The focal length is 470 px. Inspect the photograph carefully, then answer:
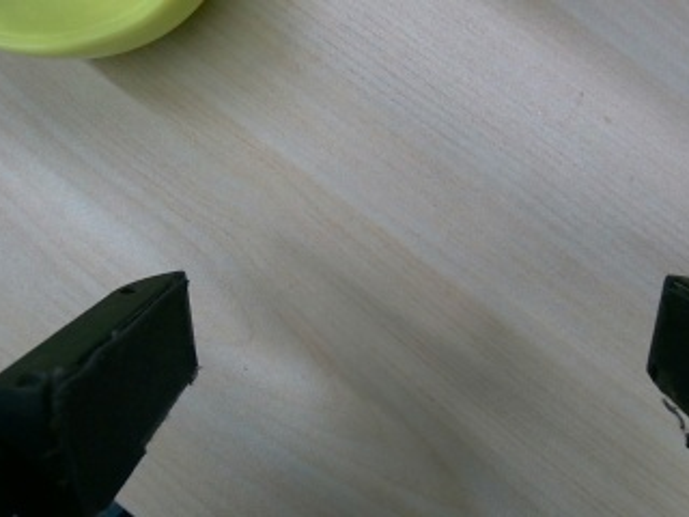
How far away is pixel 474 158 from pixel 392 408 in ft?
0.241

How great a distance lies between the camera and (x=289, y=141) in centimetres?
13.4

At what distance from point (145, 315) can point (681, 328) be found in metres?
0.089

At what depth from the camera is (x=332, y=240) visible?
13.2 cm

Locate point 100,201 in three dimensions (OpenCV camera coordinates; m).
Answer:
(-0.070, -0.016, 0.140)

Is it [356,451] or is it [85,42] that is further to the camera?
[356,451]

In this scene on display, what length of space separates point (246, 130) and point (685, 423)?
147mm

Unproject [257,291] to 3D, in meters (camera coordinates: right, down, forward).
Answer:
(-0.024, 0.009, 0.134)

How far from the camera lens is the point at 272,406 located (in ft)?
0.438

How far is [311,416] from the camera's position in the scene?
0.132m

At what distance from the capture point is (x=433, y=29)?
0.130 metres

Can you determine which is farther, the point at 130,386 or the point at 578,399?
the point at 578,399

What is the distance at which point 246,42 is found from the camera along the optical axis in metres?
0.136

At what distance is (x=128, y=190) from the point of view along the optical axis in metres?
0.139

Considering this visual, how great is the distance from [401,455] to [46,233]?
12.0 cm

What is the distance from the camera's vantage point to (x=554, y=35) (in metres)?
0.127

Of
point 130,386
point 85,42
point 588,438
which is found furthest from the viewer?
point 588,438

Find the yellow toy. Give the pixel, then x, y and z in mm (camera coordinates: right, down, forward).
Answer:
(63, 26), at (-61, -51, 106)
